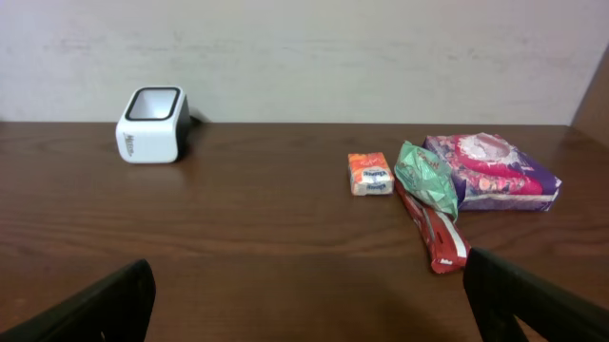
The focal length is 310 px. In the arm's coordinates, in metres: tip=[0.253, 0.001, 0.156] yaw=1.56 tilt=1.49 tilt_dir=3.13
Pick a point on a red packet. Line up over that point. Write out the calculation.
Red packet: at (447, 243)
Where the gripper would land: below the image
Gap right in the image ~ 0.144 m
Gap up in the image ~ 0.165 m
Image right, in the arm's axes = (cos(yaw), sin(yaw)) = (cos(1.56), sin(1.56)) = (0.011, 1.000)
Image up, in the arm's axes = (-sin(yaw), cos(yaw)) = (-1.000, 0.011)
Move = gap right * image right + gap up * image up = 0.144 * (0.011, 1.000) + 0.165 * (-1.000, 0.011) = (-0.163, 0.146) m
New position = tip + move = (0.253, 0.001) + (-0.163, 0.146) = (0.090, 0.147) m
Length of the move = sqrt((-0.163)**2 + 0.146**2) = 0.219 m
Already lined up (within 0.02 m)? 0.219 >= 0.02, so no
